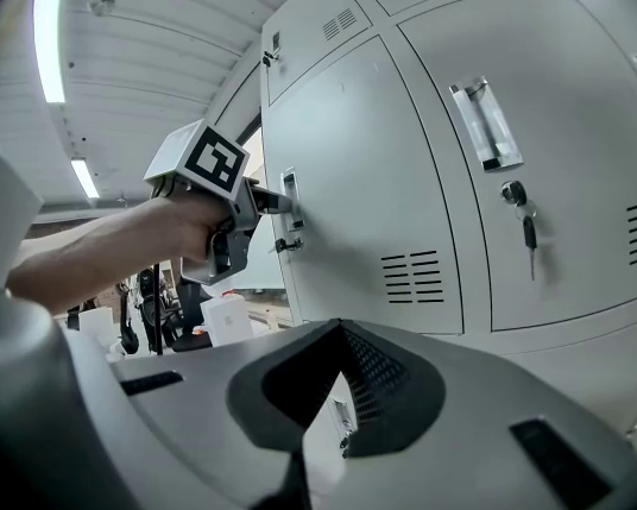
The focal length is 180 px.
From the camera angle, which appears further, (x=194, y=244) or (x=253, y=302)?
(x=253, y=302)

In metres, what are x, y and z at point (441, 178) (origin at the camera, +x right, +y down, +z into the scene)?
(0.127, -0.077, 0.149)

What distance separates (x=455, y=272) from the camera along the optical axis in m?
0.157

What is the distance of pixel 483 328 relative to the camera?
0.143 metres

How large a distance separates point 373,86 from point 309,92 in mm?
128

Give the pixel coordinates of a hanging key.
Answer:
[528,230]

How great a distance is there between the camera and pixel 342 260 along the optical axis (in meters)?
0.254

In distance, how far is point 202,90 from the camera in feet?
4.345

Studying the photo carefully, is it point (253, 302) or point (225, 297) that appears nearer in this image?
point (225, 297)

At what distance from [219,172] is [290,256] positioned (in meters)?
0.198

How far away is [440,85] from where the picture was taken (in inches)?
4.67

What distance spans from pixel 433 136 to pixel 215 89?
241.5 cm

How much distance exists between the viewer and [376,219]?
0.208 metres

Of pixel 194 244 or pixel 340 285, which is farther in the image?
pixel 340 285

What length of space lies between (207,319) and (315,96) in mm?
1472

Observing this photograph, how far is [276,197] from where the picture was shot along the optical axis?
249 millimetres

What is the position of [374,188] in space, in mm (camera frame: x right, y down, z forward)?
(68, -81, 201)

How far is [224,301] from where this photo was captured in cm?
126.3
